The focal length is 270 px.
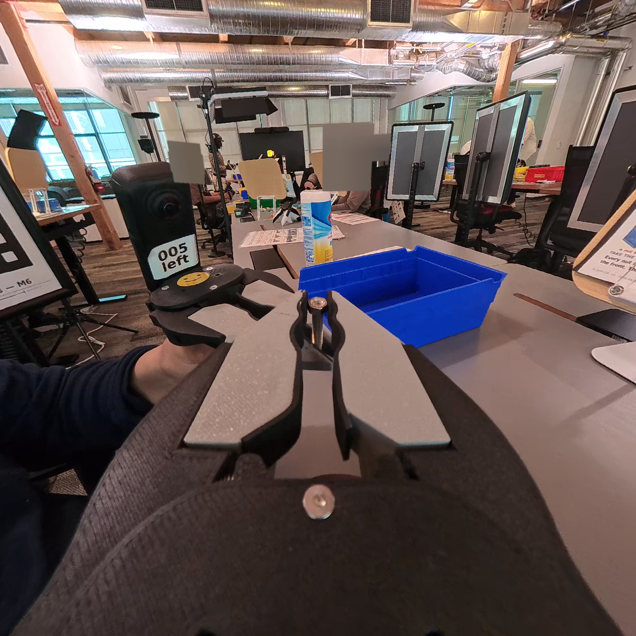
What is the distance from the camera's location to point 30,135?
1567 mm

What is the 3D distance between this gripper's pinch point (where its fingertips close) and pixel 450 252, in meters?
0.86

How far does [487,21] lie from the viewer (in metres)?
4.09

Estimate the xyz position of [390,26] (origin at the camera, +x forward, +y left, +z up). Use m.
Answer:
(3.619, -0.986, 3.961)

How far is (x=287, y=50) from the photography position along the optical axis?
4.79 m

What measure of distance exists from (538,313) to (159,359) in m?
0.63

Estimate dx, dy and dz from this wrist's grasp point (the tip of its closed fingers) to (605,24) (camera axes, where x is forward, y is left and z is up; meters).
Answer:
(4.023, -4.497, 4.576)

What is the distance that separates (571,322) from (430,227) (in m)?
4.64

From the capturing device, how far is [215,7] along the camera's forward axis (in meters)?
3.12

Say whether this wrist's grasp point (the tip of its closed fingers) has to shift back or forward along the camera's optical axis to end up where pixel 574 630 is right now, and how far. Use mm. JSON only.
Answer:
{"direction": "back", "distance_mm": 116}

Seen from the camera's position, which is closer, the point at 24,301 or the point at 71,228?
the point at 24,301

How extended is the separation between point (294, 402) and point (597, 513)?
0.32m

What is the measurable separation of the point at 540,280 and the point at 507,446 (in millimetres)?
770

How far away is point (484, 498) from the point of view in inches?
2.12

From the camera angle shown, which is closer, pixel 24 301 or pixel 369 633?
pixel 369 633

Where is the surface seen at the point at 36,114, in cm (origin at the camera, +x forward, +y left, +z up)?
(151.3, 159.5, 115.2)

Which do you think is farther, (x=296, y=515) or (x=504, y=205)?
(x=504, y=205)

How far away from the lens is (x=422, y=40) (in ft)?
13.52

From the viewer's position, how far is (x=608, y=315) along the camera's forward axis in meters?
0.49

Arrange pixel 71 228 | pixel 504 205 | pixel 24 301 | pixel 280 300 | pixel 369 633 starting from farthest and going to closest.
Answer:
pixel 504 205 > pixel 71 228 > pixel 24 301 > pixel 280 300 > pixel 369 633

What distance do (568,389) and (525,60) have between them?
7563 mm

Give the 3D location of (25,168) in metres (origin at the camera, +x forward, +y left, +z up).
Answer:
(1.588, 1.744, 0.888)

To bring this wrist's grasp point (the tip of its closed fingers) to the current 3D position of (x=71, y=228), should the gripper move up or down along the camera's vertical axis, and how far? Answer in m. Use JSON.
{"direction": "up", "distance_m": 0.652}

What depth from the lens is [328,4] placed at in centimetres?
339.3

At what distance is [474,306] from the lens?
17.17 inches

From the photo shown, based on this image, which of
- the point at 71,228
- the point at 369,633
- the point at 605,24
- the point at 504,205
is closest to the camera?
the point at 369,633

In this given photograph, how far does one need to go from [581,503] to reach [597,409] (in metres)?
0.14
